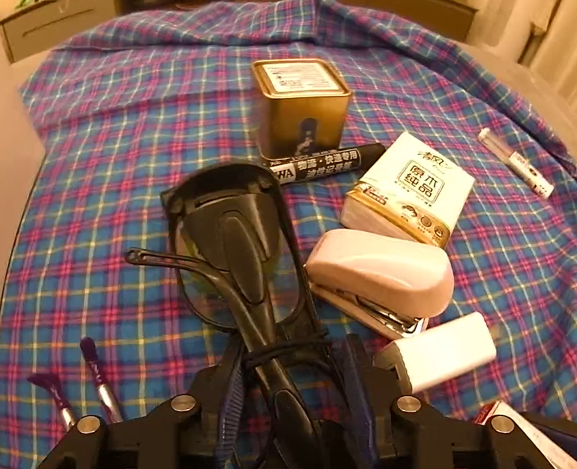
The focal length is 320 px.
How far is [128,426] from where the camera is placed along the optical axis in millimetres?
65

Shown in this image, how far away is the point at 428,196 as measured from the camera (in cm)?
15.0

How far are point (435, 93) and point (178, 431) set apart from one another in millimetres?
316

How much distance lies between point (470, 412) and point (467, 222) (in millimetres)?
113

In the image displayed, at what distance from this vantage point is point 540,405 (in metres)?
0.11

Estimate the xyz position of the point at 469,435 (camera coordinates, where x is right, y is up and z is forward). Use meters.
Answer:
(0.045, -0.048, 0.058)

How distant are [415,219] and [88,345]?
15.8cm

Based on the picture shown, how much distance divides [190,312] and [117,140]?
0.14 meters

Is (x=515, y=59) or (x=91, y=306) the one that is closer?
(x=91, y=306)

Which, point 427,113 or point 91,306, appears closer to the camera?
point 91,306

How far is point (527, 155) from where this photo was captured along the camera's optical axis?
0.22m

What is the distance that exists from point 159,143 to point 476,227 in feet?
0.69

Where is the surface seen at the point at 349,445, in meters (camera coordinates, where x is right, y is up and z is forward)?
(0.021, -0.072, 0.092)

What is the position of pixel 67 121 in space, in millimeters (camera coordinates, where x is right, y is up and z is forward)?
(-178, 95, 204)

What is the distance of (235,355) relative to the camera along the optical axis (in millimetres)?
98

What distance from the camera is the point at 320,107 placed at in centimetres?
15.7

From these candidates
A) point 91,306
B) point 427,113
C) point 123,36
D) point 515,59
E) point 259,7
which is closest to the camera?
point 91,306

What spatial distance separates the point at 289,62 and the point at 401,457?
19.2 cm

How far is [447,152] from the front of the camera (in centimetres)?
21.6

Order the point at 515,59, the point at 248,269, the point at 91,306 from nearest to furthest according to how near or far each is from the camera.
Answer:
the point at 248,269 < the point at 91,306 < the point at 515,59

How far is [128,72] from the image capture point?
0.25m

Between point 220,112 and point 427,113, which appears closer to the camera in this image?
point 220,112

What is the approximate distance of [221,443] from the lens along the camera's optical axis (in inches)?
2.57
